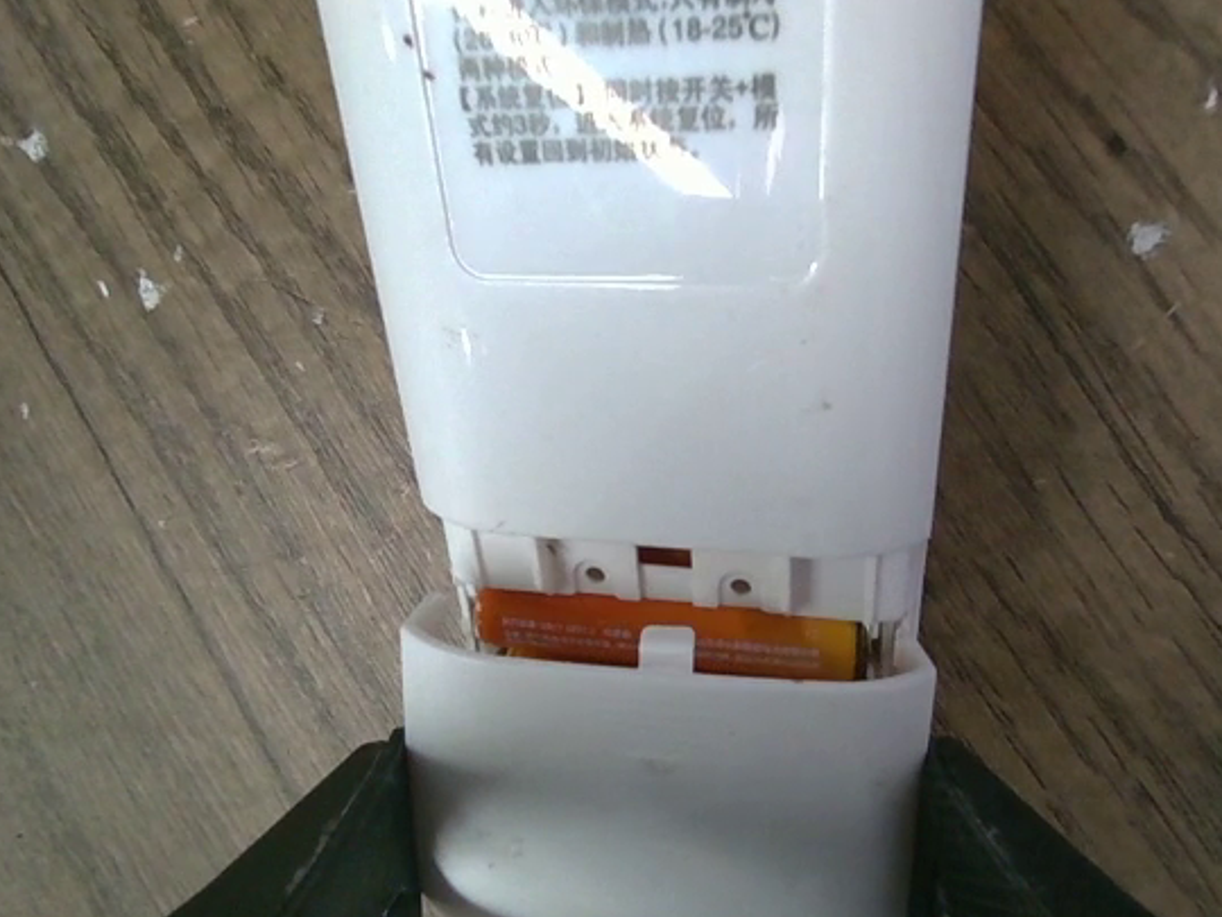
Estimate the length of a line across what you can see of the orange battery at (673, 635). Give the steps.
Actual size ≈ 3.7 cm
Opposite edges: (478, 621), (860, 650)
Size in the image = √((860 - 478)² + (650 - 621)²) = 383 px
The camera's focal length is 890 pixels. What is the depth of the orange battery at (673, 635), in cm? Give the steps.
Distance from the camera = focal length · actual size / size in the image = 890 · 3.7 / 383 = 8.6 cm
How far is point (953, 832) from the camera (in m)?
0.078
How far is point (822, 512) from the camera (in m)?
0.076
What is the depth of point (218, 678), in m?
0.134
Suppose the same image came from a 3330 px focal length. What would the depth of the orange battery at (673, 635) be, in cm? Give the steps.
Distance from the camera = focal length · actual size / size in the image = 3330 · 3.7 / 383 = 32.2 cm
